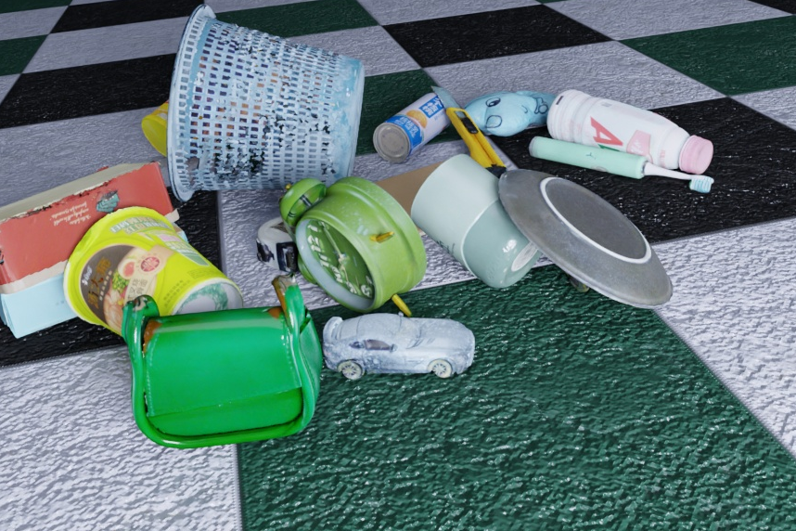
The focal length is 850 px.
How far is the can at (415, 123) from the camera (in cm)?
110.4
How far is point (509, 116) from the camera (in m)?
1.110
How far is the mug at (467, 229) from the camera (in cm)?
78.3
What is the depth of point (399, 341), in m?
0.656
